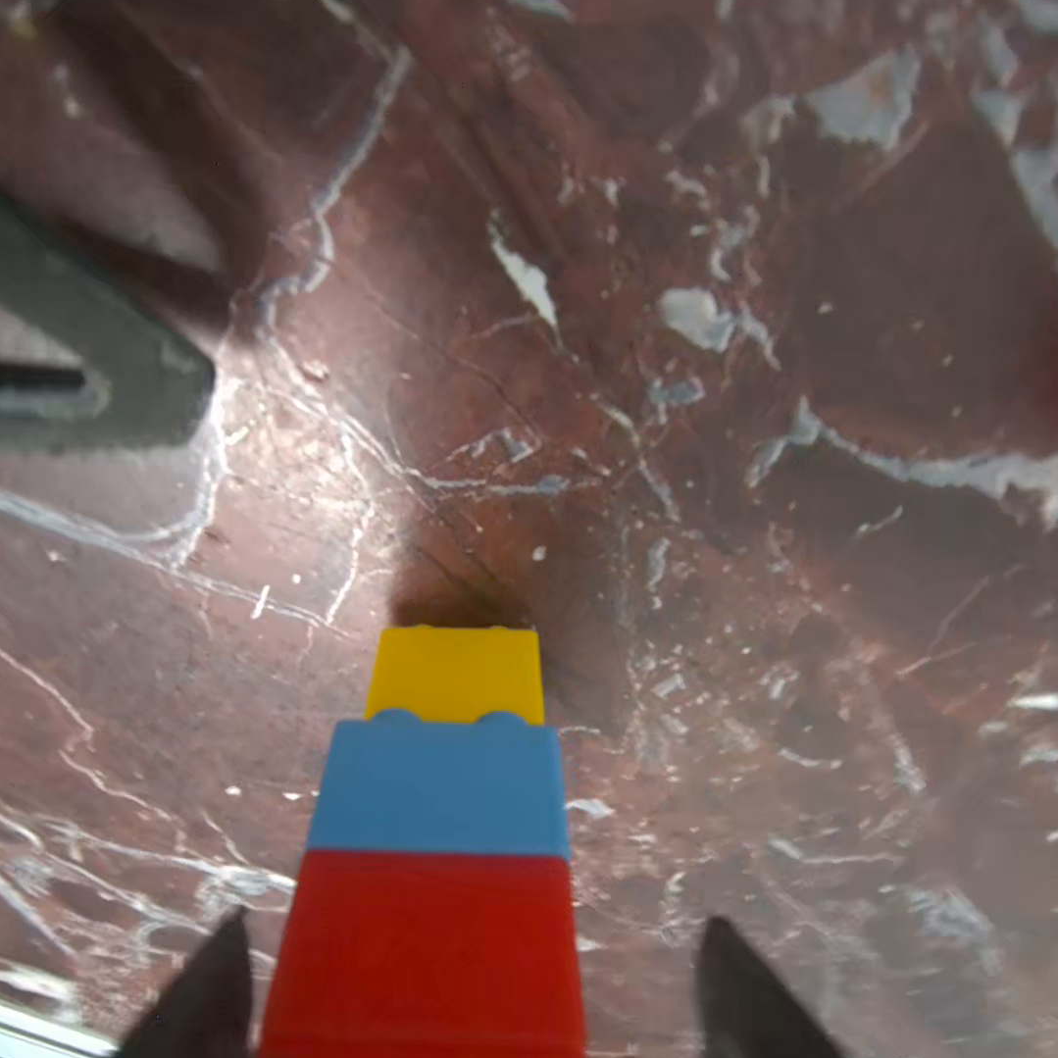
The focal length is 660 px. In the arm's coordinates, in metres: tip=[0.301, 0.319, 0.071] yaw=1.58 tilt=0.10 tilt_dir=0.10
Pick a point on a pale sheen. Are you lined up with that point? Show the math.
Pale sheen: pixel (279, 424)
Going straight down, the gripper lands at: (473, 663)
Gap right in the image ≈ -0.035 m
Gap up in the image ≈ 0.052 m
Image right, in the arm's axes = (cos(yaw), sin(yaw)) = (cos(1.58), sin(1.58)) = (-0.009, 1.000)
Image up, in the arm's axes = (-sin(yaw), cos(yaw)) = (-1.000, -0.009)
Move = gap right × image right + gap up × image up = -0.035 × (-0.009, 1.000) + 0.052 × (-1.000, -0.009) = (-0.052, -0.035) m
Goal = tip + move = (0.301, 0.319) + (-0.052, -0.035) = (0.249, 0.284) m
Length of the move = √((-0.052)² + (-0.035)²) = 0.063 m
Lined up (within 0.02 m)? 0.063 ≥ 0.02, so no
